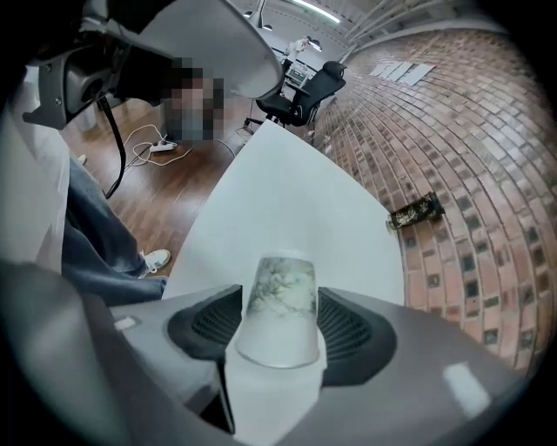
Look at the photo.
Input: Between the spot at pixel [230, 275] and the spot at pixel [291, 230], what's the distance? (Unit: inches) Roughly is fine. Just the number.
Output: 4
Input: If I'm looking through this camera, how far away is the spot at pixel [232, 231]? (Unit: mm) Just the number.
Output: 163
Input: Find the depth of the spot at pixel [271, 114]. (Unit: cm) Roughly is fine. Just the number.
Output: 112
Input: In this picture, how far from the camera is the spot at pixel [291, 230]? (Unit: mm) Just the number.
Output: 204
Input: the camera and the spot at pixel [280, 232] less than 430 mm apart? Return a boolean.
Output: true
